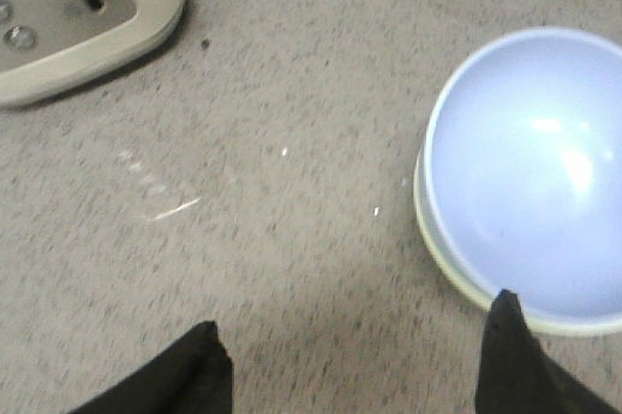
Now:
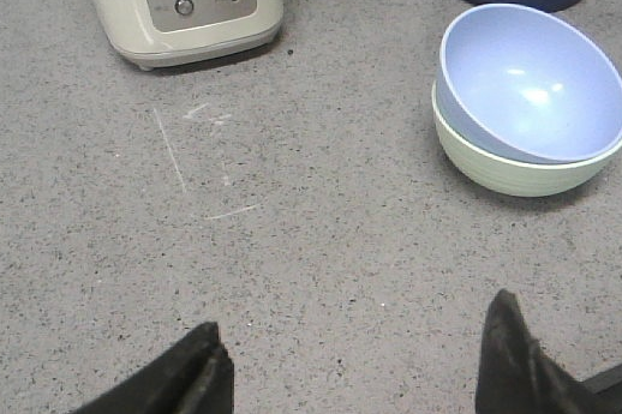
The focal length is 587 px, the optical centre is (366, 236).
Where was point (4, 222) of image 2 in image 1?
out of view
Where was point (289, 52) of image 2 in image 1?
[204, 44]
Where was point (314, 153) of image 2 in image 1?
[255, 241]
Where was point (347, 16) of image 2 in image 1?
out of view
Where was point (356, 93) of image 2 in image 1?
[305, 118]
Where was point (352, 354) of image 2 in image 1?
out of view
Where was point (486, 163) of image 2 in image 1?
hidden
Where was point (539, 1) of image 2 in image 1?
out of view
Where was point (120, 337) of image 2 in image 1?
out of view
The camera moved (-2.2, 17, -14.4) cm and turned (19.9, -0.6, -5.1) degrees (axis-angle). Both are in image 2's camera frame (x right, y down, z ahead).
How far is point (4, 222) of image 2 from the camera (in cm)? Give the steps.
Match in image 1: out of view, so can't triangulate
Depth by eye ≈ 40.0 cm
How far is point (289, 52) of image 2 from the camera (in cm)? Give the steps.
Match in image 1: (204, 44)
Lens distortion: small
With the camera's turn undone = (204, 44) rotated by (-19.9, 0.6, 5.1) degrees = (227, 242)
Disparity in y = 242 - 52 = 190 px
Pixels from centre = 242 - 236 = 6 px
Depth = (focal length * move down - pixels from centre * move ahead) / disparity = (587 * 17 - 6 * (-14.4)) / 190 = (9979 - (-86.4)) / 190 = 10065.4 / 190 = 53.0 cm
